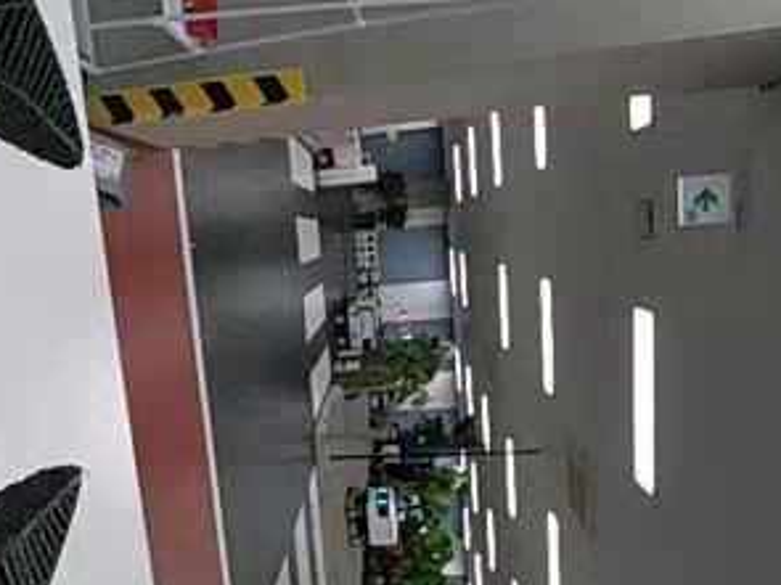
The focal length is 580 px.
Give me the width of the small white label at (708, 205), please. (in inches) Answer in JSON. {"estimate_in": 9.0}
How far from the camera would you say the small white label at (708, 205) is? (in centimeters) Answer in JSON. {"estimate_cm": 265.0}
